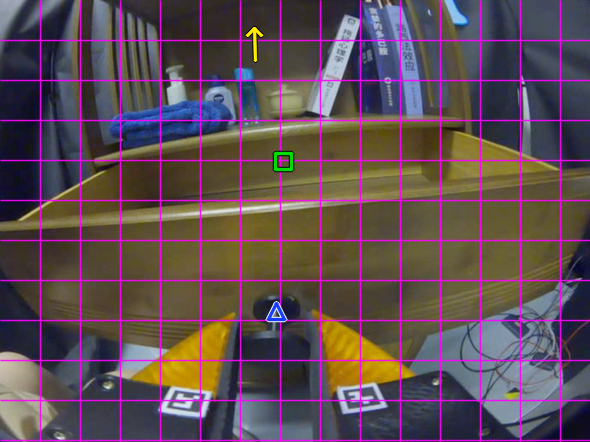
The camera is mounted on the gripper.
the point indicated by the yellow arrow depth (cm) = 53
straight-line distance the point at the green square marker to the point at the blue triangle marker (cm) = 35
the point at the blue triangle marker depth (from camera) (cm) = 15
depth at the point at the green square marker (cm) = 46
